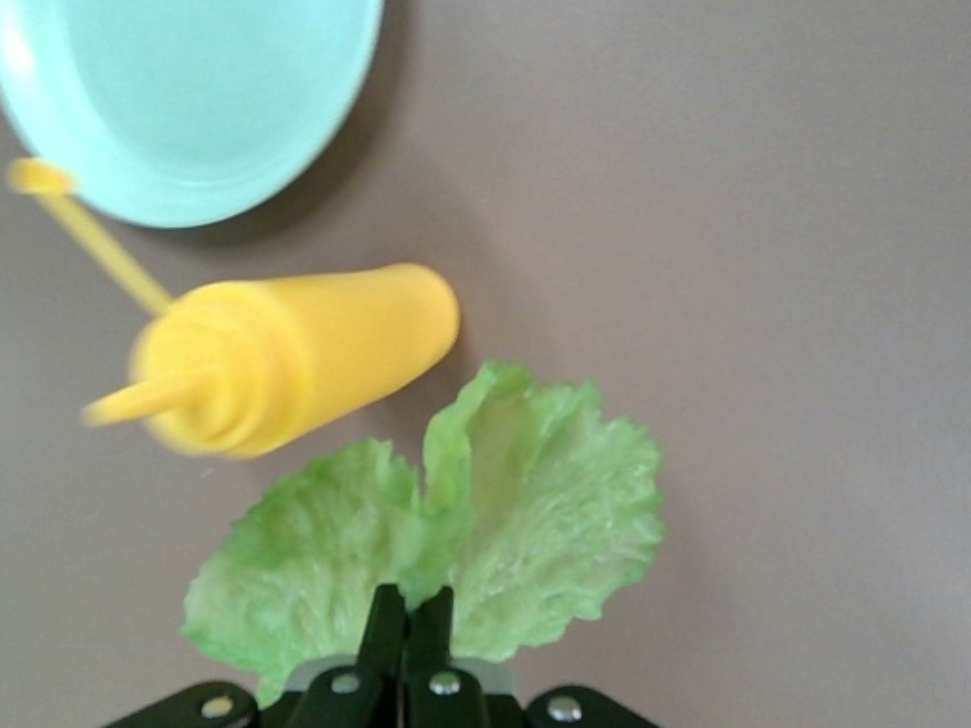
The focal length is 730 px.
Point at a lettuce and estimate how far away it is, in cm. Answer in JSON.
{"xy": [533, 518], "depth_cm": 15.9}
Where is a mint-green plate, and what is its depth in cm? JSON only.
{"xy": [179, 57], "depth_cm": 32.7}
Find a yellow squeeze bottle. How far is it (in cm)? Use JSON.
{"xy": [241, 364], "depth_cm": 17.7}
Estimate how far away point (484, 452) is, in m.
0.16
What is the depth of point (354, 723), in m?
0.11
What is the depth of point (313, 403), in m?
0.20
